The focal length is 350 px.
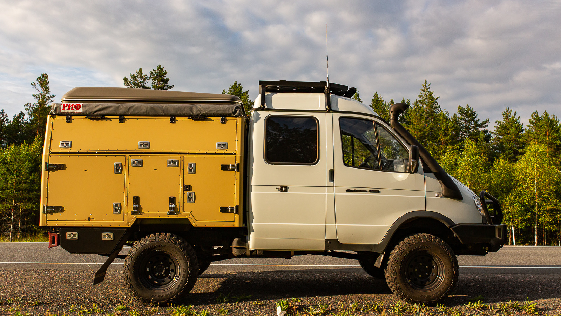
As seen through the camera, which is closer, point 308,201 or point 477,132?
point 308,201

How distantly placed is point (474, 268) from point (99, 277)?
23.8 ft

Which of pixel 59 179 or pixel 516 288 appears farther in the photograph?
pixel 516 288

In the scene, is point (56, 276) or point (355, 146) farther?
point (56, 276)

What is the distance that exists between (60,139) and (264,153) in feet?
8.92

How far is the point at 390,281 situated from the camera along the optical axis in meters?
4.57

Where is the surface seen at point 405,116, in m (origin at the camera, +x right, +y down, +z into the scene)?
(16.35, -5.40, 45.34)

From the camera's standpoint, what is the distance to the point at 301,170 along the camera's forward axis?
464 cm

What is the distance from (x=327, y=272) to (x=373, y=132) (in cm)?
326

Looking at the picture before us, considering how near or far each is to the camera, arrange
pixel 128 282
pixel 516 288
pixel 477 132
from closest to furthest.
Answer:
1. pixel 128 282
2. pixel 516 288
3. pixel 477 132

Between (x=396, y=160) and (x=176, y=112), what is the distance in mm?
3095

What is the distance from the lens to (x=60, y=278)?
6.04 m

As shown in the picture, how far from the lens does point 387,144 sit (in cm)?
485

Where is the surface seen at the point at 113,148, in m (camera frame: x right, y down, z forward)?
(-2.22, -0.12, 4.60)

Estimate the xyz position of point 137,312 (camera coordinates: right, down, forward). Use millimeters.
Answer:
(-1737, 1878, 4203)

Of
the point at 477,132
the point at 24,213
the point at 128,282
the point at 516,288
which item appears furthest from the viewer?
the point at 477,132

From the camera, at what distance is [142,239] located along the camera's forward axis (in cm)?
462

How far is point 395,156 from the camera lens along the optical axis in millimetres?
4832

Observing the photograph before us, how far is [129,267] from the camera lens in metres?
4.51

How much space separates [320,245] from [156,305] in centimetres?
231

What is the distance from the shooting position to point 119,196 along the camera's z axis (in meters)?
4.58

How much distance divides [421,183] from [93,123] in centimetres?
452

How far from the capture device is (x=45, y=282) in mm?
5727
